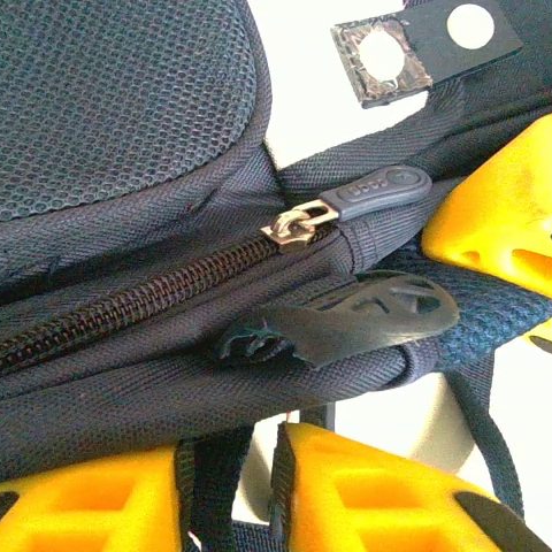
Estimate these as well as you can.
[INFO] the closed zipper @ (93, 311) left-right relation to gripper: Left
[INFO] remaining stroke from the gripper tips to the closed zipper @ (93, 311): 0.2 inches
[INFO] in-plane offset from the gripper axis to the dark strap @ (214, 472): Left by 0.2 inches; down by 0.5 inches
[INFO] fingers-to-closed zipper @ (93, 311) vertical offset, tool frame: Up by 1.1 inches
